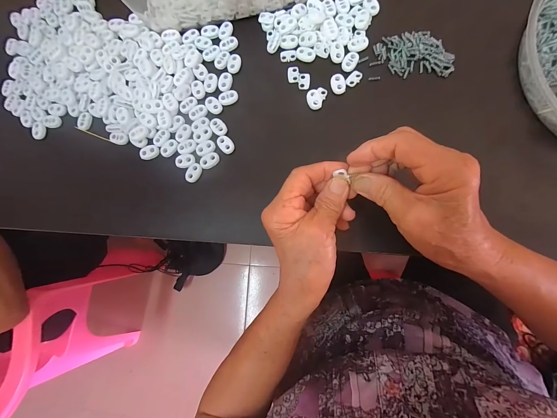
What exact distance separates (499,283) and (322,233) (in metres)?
0.130

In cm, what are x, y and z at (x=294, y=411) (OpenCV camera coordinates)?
(1.4, 18.4, 23.7)

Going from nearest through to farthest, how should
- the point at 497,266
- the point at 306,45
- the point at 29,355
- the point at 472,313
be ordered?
the point at 497,266 < the point at 306,45 < the point at 472,313 < the point at 29,355

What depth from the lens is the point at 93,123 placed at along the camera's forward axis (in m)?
0.322

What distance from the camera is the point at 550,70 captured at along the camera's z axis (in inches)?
10.11

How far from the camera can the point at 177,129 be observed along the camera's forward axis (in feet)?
0.983

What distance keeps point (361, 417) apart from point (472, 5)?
1.391 ft

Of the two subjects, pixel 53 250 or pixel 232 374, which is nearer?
pixel 232 374

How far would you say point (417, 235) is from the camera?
0.183 metres

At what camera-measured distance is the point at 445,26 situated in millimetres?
286

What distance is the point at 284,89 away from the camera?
29.7cm

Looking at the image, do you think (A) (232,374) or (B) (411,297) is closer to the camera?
(A) (232,374)

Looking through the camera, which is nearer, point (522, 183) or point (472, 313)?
point (522, 183)

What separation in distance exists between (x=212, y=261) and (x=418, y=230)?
0.956 m

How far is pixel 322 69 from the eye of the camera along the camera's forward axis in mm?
294

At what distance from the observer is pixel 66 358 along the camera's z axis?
80.0 cm

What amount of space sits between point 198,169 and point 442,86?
0.915ft

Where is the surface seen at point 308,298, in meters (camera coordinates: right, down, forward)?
(0.024, 0.074, 0.214)

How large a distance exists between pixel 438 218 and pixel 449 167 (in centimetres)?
3.4

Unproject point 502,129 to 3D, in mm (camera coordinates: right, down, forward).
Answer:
(223, -79, 259)

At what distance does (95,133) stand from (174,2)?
0.185 meters

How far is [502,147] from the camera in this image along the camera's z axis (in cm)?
25.6

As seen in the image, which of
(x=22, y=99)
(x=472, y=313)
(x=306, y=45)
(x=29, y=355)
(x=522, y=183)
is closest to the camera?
(x=522, y=183)
